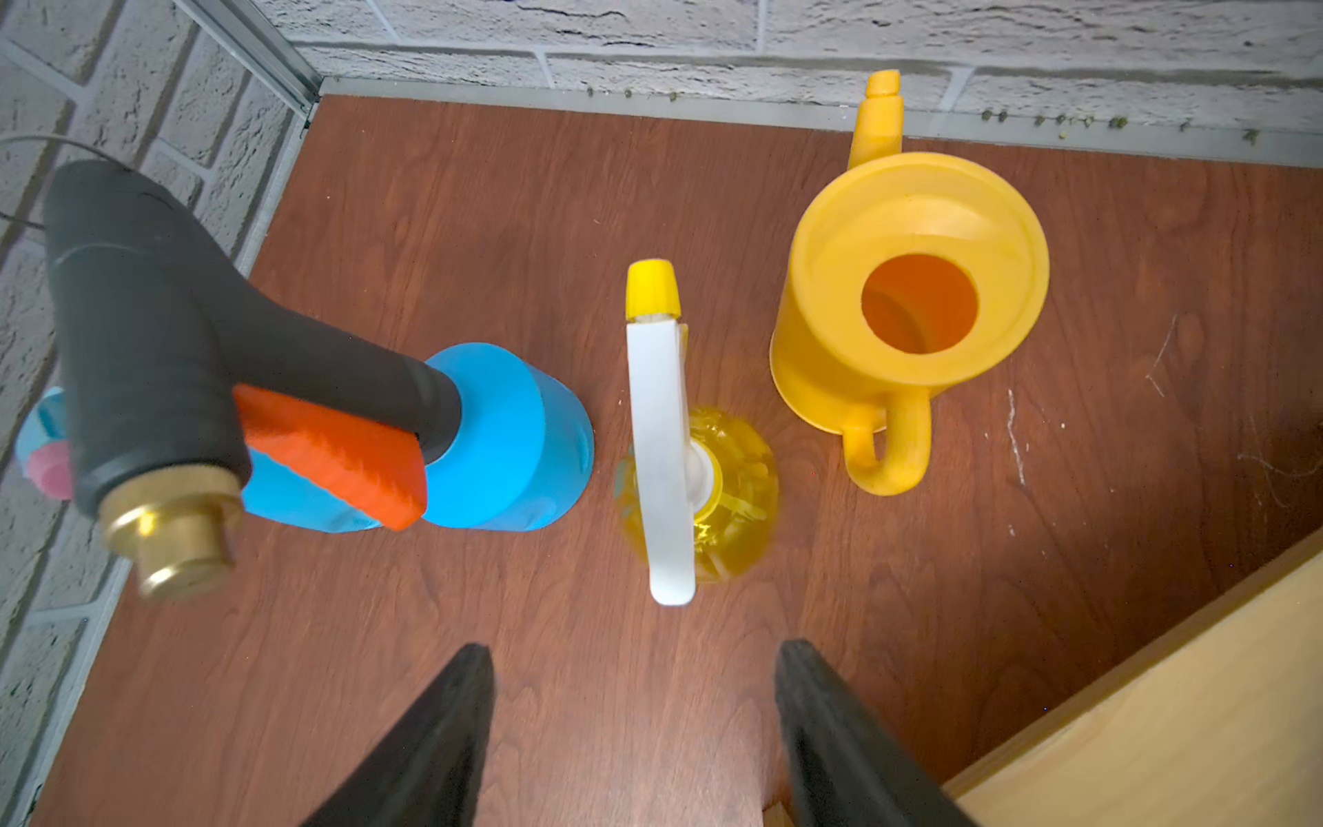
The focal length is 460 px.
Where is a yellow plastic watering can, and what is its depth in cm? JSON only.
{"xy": [916, 282], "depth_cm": 19.8}
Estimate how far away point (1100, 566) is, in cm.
25.5
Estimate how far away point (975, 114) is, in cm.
34.4
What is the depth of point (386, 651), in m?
0.323
